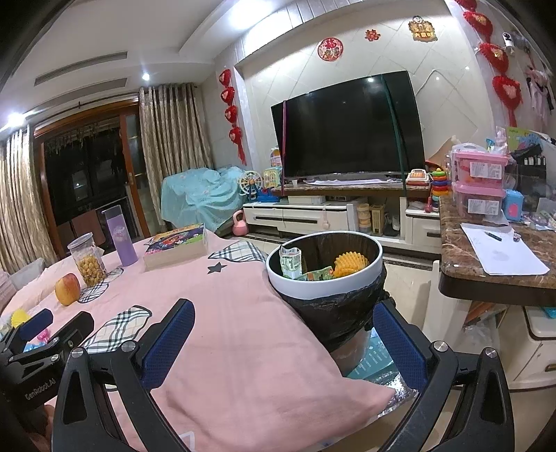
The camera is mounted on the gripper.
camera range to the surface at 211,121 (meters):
2.551
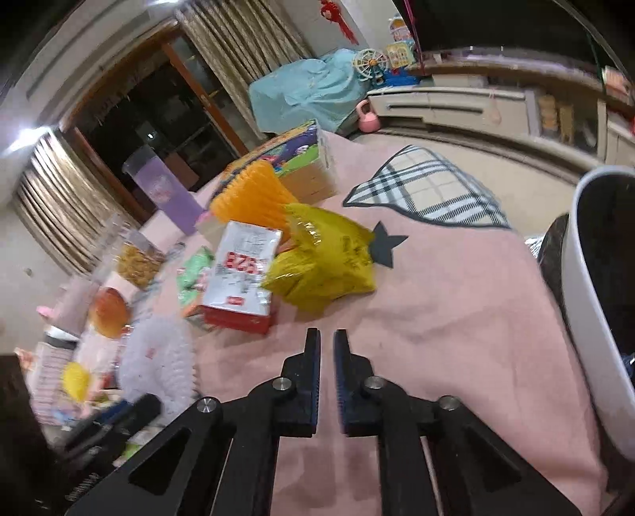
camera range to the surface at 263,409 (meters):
0.065
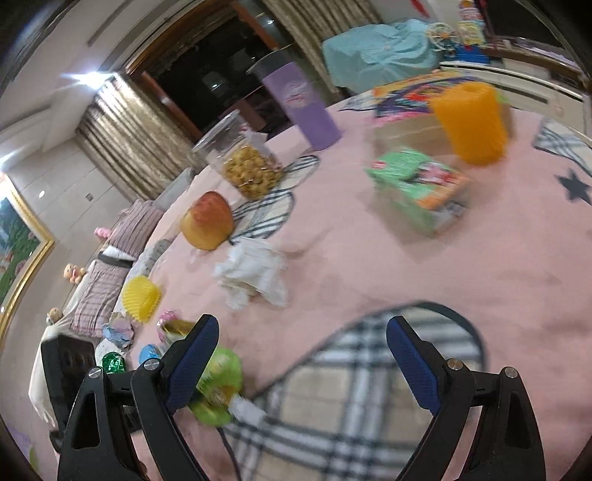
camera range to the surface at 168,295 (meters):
0.351
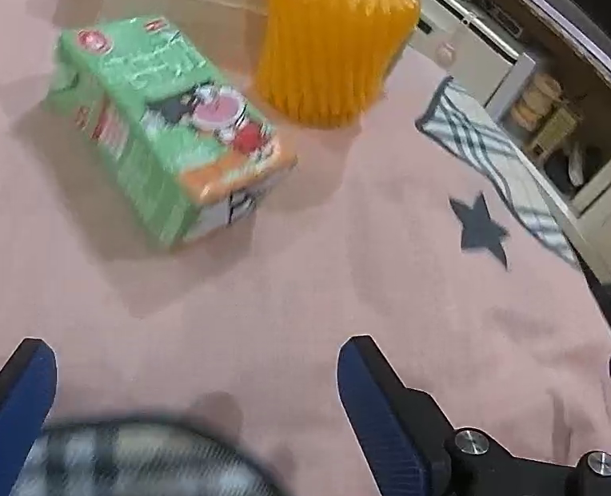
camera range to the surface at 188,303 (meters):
0.147
